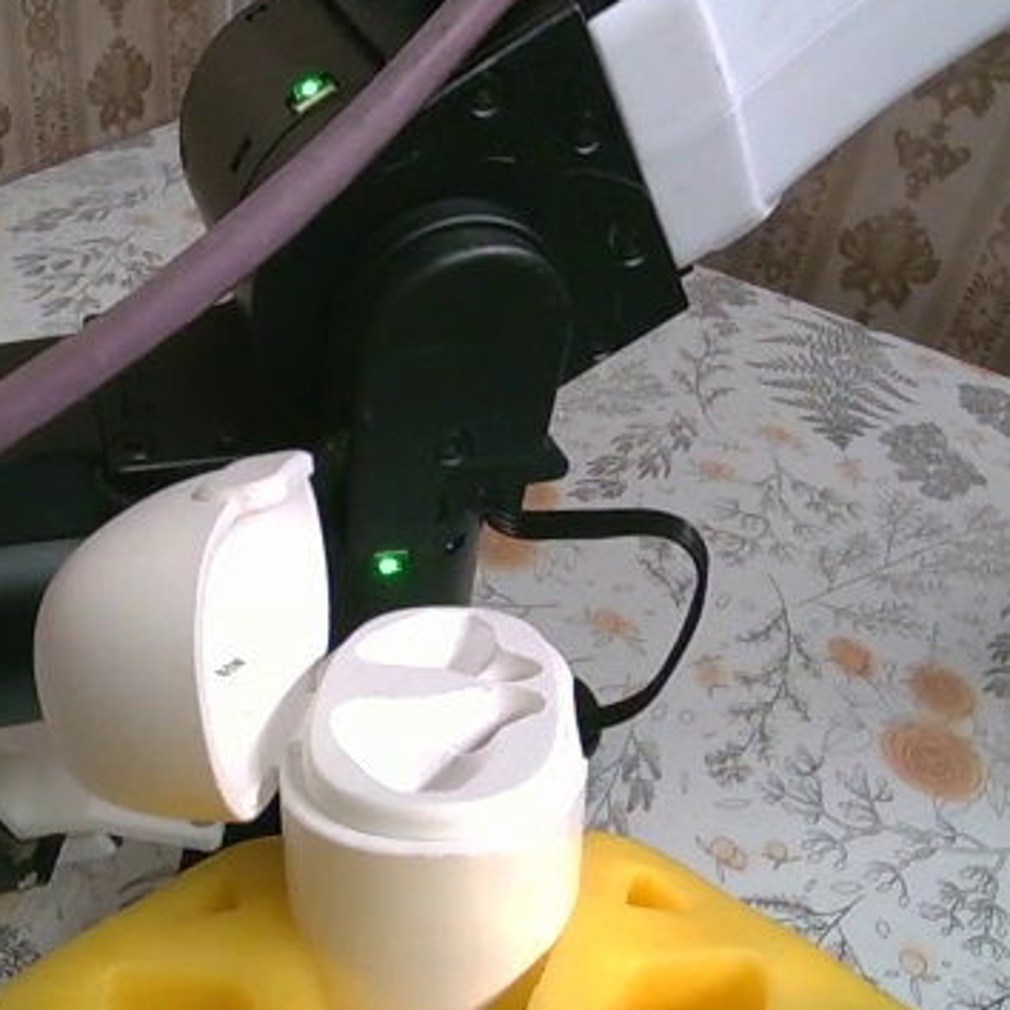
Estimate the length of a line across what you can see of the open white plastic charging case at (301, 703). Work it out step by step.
True size ≈ 4.0 cm
Edge pixels: (123, 514), (540, 956)
Size in pixels = √((540 - 123)² + (956 - 514)²) = 608 px
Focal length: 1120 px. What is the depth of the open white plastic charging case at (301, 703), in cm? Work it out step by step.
Depth = focal length × true size / size in pixels = 1120 × 4.0 / 608 = 7.4 cm
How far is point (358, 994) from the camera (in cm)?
7.0
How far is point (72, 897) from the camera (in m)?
0.36
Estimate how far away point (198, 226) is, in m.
0.73
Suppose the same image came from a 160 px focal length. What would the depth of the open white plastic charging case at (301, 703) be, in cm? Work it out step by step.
Depth = focal length × true size / size in pixels = 160 × 4.0 / 608 = 1.1 cm
